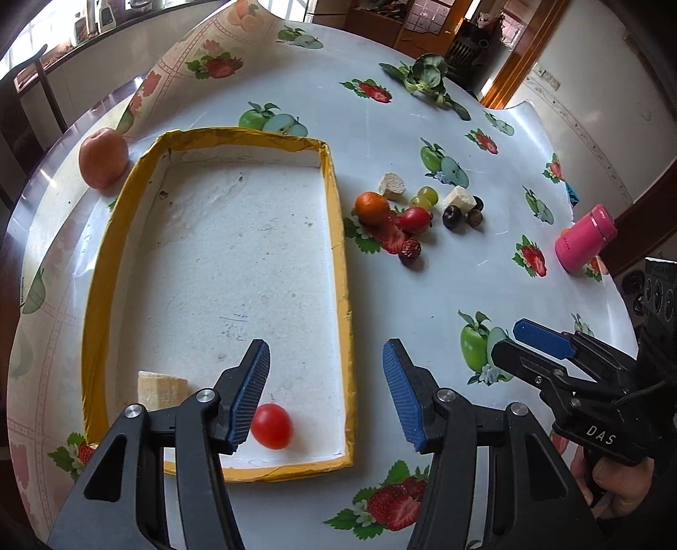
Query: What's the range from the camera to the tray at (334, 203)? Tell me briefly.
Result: The tray at (334, 203) appears at a camera distance of 217 millimeters.
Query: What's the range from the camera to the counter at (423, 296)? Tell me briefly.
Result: The counter at (423, 296) appears at a camera distance of 240 millimeters.
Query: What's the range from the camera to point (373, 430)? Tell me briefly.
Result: Point (373, 430) appears at a camera distance of 176 millimeters.
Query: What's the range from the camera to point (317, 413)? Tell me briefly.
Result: Point (317, 413) appears at a camera distance of 175 millimeters.
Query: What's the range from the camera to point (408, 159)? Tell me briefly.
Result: Point (408, 159) appears at a camera distance of 323 millimeters.
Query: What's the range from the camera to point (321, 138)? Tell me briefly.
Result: Point (321, 138) appears at a camera distance of 299 millimeters.
